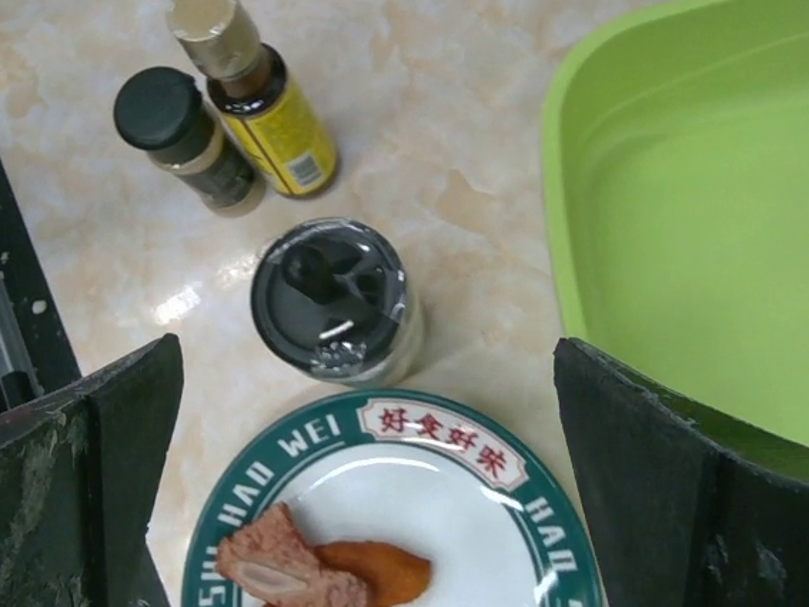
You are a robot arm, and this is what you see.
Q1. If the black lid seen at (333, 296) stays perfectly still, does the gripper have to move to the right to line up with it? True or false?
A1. False.

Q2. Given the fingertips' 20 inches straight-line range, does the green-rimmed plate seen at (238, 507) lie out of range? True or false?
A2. False.

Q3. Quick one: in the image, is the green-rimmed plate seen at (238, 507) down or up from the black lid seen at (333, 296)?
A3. down

